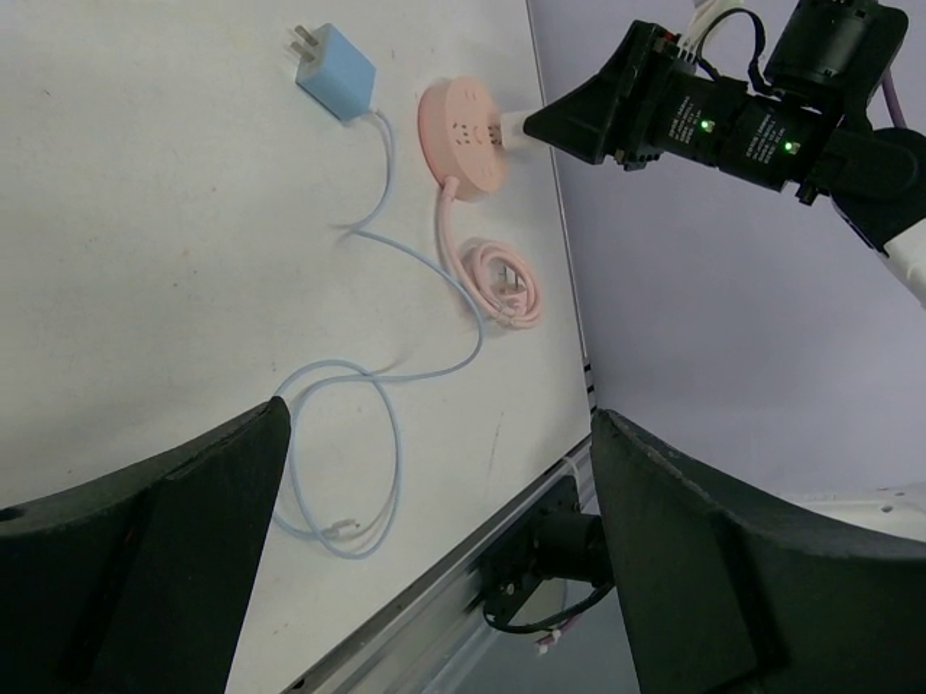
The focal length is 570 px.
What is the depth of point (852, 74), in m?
0.358
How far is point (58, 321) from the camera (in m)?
0.241
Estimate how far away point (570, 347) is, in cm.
69.6
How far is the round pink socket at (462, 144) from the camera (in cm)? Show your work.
Real span ≈ 9.9 cm
Edge pixels: (451, 79), (472, 199)
Span in pixels = √((472 - 451)² + (199 - 79)²) = 122 px
Depth = focal length × real span / span in pixels = 570 × 9.9 / 122 = 46.3 cm
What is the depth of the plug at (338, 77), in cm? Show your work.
Real span ≈ 6.7 cm
Edge pixels: (293, 34), (371, 108)
Span in pixels = √((371 - 293)² + (108 - 34)²) = 108 px
Depth = focal length × real span / span in pixels = 570 × 6.7 / 108 = 35.4 cm
